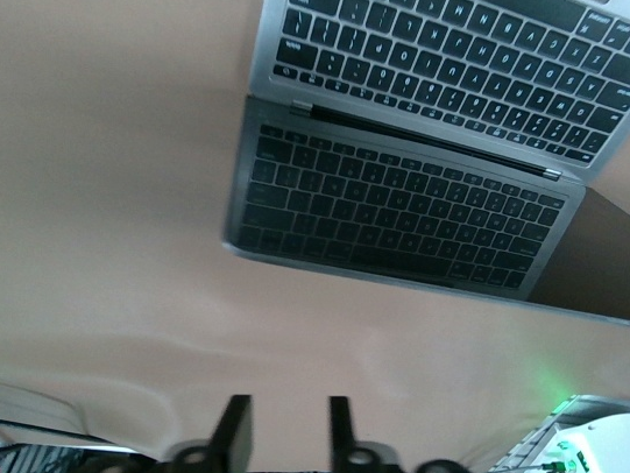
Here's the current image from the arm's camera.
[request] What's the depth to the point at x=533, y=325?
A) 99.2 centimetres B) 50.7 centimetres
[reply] B
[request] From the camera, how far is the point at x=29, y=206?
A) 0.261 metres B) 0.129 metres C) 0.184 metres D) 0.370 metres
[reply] D
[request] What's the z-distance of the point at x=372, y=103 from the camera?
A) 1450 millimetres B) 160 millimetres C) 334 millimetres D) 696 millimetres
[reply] C
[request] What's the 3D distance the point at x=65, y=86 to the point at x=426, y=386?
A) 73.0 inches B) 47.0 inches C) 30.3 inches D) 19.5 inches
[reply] D
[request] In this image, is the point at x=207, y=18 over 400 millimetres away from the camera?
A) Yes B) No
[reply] B
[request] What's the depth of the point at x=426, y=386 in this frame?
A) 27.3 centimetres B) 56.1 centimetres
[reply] B
